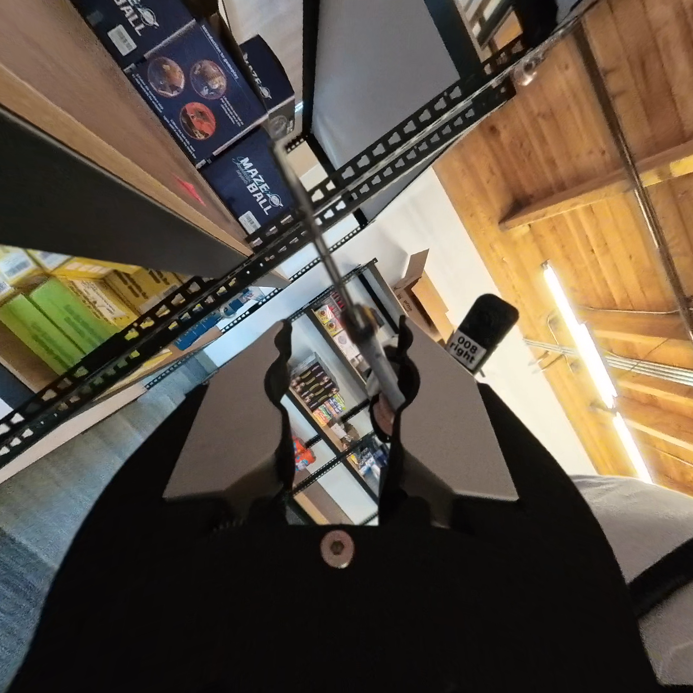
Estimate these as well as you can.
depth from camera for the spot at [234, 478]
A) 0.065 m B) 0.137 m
A) 0.065 m

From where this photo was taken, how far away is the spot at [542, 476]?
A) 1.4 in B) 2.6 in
B) 2.6 in

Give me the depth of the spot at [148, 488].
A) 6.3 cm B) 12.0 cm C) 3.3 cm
A) 6.3 cm

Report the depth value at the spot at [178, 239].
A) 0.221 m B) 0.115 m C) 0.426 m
A) 0.221 m

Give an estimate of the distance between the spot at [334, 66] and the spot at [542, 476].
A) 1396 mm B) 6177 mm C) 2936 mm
A) 1396 mm

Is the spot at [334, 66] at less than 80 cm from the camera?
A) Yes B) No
B) No

